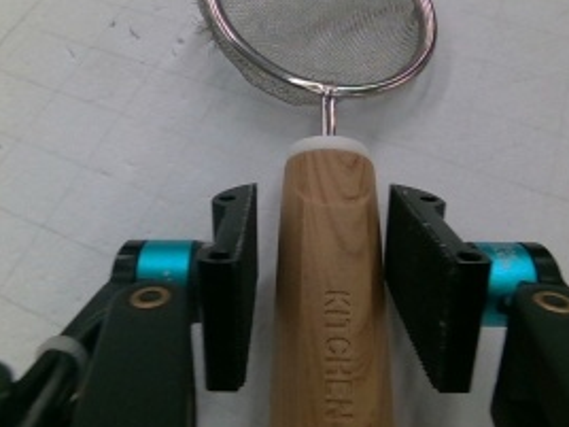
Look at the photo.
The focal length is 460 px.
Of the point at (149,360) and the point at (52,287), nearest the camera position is the point at (149,360).
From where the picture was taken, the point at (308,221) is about 8.6 centimetres away.
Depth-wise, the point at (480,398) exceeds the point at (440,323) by 3.0 centimetres.
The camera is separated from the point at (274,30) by 14.4 centimetres.
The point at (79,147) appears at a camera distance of 13.2 centimetres.
